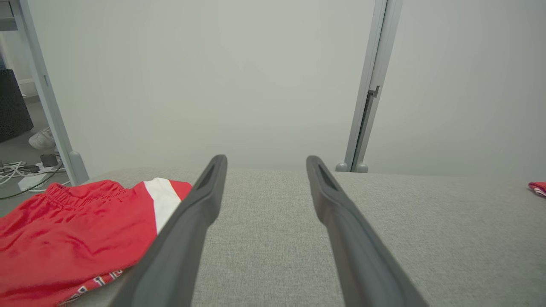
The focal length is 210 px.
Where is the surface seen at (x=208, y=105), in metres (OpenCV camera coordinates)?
(-0.203, -0.137, 0.666)

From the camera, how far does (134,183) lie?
386 mm

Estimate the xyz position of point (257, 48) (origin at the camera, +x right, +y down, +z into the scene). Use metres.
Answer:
(-0.042, -0.285, 0.590)

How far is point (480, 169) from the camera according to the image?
712 mm

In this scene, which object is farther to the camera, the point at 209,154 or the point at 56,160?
the point at 56,160

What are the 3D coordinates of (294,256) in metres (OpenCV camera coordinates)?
(0.026, 0.124, 0.238)

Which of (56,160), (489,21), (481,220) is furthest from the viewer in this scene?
(56,160)

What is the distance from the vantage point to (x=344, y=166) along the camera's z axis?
0.727 m

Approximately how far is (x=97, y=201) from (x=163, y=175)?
136mm

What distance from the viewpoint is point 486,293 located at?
0.645 feet

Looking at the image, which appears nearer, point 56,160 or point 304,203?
point 304,203

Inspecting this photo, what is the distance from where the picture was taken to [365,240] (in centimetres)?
6.2

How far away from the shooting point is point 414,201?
0.336 meters

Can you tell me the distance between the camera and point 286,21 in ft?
1.829

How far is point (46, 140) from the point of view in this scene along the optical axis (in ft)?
3.969

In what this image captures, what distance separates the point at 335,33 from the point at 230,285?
2.023 feet

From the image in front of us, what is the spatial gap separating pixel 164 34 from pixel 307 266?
674 mm

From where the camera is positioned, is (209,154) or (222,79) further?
(209,154)

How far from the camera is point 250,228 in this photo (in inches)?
10.86

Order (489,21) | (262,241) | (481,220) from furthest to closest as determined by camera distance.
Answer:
1. (489,21)
2. (481,220)
3. (262,241)

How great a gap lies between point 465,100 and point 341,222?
0.813 meters

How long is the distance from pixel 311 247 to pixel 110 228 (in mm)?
230

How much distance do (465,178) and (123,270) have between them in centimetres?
61.0
